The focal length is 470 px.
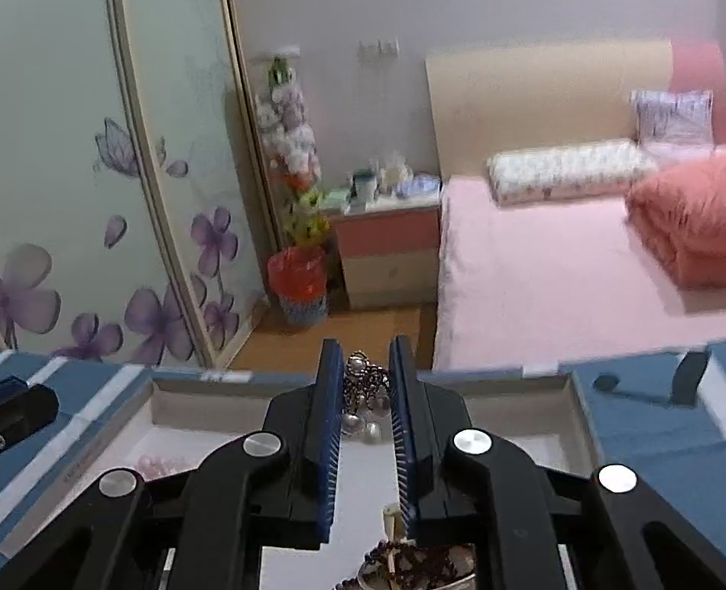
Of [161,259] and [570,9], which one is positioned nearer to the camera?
[161,259]

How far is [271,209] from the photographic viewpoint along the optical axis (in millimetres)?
2358

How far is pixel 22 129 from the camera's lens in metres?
0.923

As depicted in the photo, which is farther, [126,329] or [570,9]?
[570,9]

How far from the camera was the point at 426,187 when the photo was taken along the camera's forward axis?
1.981 metres

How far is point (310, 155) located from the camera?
6.714 feet

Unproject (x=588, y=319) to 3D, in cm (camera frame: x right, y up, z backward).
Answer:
(48.5, -6.3, -93.8)

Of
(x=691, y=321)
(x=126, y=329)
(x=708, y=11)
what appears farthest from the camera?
(x=708, y=11)

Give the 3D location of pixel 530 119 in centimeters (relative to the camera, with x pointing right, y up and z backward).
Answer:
(74.1, 75.4, -187.6)

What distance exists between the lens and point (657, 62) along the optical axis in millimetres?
1630

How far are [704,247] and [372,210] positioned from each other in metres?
1.316

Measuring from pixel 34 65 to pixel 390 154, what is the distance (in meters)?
1.591

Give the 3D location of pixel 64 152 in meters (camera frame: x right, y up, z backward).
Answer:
(-0.840, 0.371, -1.085)

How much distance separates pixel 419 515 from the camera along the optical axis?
7.2cm

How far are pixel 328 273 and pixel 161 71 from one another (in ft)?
3.819

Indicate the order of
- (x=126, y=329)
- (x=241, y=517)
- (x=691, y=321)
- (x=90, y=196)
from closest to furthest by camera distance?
(x=241, y=517) → (x=691, y=321) → (x=90, y=196) → (x=126, y=329)

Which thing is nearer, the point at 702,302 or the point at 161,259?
the point at 702,302

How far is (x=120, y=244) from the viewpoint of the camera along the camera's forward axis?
1.338m

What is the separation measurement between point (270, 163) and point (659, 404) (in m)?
2.028

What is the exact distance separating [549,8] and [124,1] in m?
1.754

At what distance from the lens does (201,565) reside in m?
0.056

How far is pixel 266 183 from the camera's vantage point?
228.8cm

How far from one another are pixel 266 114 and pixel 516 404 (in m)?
1.955
